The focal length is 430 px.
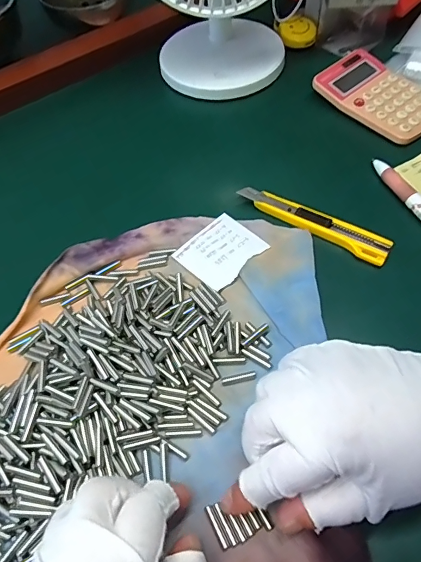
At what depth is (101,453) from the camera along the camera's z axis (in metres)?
0.258

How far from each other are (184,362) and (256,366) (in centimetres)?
4.8

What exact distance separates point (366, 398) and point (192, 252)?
0.597ft

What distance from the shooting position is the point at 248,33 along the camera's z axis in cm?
48.5

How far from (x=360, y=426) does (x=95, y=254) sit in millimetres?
230

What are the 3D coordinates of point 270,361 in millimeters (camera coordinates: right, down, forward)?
(40, 54, 289)

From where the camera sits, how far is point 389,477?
0.194 metres

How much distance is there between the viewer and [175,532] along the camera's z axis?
9.34 inches

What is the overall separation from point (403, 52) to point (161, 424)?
17.04 inches

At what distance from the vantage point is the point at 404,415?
19.5 centimetres

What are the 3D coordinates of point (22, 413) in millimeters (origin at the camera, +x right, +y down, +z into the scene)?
(-116, 81, 266)

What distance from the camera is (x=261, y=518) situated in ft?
0.783

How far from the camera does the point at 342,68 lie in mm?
428

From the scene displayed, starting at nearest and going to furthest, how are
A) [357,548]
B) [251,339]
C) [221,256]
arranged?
[357,548] → [251,339] → [221,256]

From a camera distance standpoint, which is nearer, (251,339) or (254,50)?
(251,339)

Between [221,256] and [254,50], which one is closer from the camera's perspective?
[221,256]

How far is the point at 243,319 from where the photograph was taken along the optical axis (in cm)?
30.7

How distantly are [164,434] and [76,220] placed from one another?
0.427 metres

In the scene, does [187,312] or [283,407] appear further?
[187,312]

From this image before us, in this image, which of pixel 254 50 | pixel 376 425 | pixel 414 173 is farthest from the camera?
pixel 254 50

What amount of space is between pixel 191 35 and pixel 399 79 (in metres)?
0.229

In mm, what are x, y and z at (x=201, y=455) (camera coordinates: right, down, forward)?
(-5, 105, 261)

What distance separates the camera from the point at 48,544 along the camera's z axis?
19.2 cm
